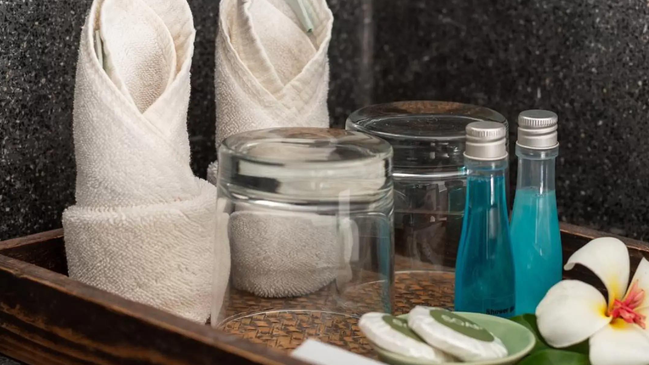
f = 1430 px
Input: wondering how long the blue shower gel bottle at (535,210) is
In cm, please. Leave out the unit.
Output: 9.6
Input: From end to end, how long is the soap wrapper at (456,334), in cm? Leave out the unit.
Output: 4.6
